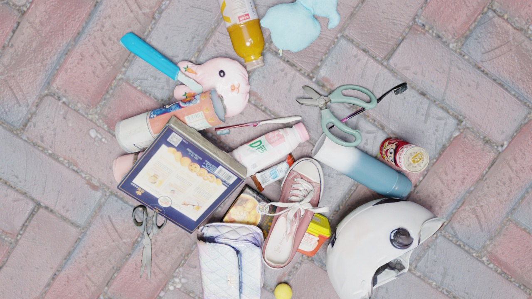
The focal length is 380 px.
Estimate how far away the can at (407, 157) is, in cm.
77.2
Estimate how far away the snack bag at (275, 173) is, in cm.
82.4
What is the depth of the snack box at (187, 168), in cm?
74.2
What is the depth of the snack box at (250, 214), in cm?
83.2
